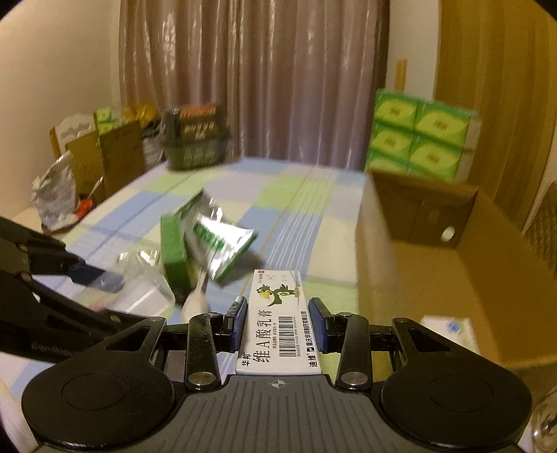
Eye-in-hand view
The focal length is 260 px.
1. Say the depth of pixel x=86, y=116.
Estimated at 115.3 cm.
2. Judge whether the beige spoon located at x=196, y=301 lies more than 70 cm away from the camera. Answer yes or no.
No
3. how much further back is pixel x=488, y=216 compared to the white ointment box located at x=277, y=324
Depth difference is 18.9 cm.
4. Could you estimate how far the open cardboard box located at x=453, y=265 is from the camera?
Roughly 38.2 cm from the viewpoint.
5. From the white ointment box located at x=277, y=324, how far is the beige spoon located at x=196, y=301?
My estimate is 20.2 cm.
6. Can you tell if the white packet located at x=449, y=331 is more than 43 cm away from the camera? Answer yes or no.
No
7. What distance is pixel x=381, y=31 from the camera at?
Maybe 100.5 cm.
